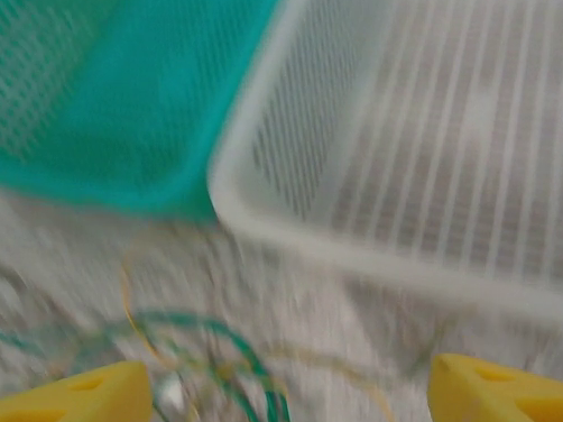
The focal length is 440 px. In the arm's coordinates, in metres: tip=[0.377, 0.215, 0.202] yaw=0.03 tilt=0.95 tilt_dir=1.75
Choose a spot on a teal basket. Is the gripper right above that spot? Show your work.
Teal basket: pixel (84, 89)
Spot straight below the gripper: (354, 421)
Error right in the image: about -0.241 m
Error up in the image: about 0.304 m
Image right, in the arm's axes = (cos(yaw), sin(yaw)) = (cos(0.03), sin(0.03)) = (1.000, 0.030)
Image up, in the arm's axes = (-sin(yaw), cos(yaw)) = (-0.030, 1.000)
Move = error right * image right + error up * image up = -0.241 * (1.000, 0.030) + 0.304 * (-0.030, 1.000) = (-0.250, 0.297) m
Goal = tip + move = (0.377, 0.215) + (-0.250, 0.297) = (0.127, 0.512) m
Distance to move = sqrt((-0.250)^2 + 0.297^2) = 0.388 m
Lined up (within 0.02 m)? 0.388 >= 0.02, so no
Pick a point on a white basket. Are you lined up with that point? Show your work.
White basket: pixel (433, 136)
Spot straight below the gripper: (354, 421)
Error right in the image: about 0.076 m
Error up in the image: about 0.192 m
Image right, in the arm's axes = (cos(yaw), sin(yaw)) = (cos(0.03), sin(0.03)) = (1.000, 0.030)
Image up, in the arm's axes = (-sin(yaw), cos(yaw)) = (-0.030, 1.000)
Move = error right * image right + error up * image up = 0.076 * (1.000, 0.030) + 0.192 * (-0.030, 1.000) = (0.070, 0.194) m
Goal = tip + move = (0.377, 0.215) + (0.070, 0.194) = (0.447, 0.409) m
Distance to move = sqrt(0.070^2 + 0.194^2) = 0.206 m
Lined up (within 0.02 m)? 0.206 >= 0.02, so no
